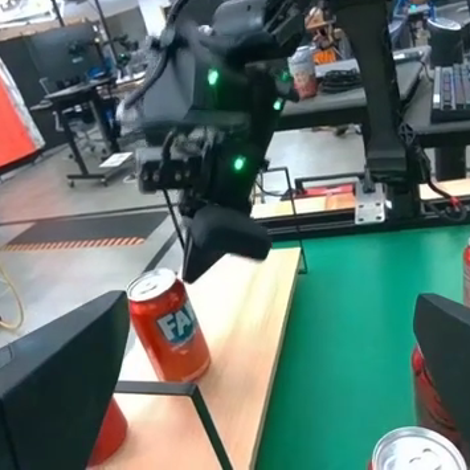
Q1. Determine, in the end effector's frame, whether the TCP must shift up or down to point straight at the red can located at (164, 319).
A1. down

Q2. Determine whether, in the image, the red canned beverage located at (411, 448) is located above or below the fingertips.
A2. below

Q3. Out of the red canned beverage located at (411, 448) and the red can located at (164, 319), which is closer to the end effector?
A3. the red canned beverage

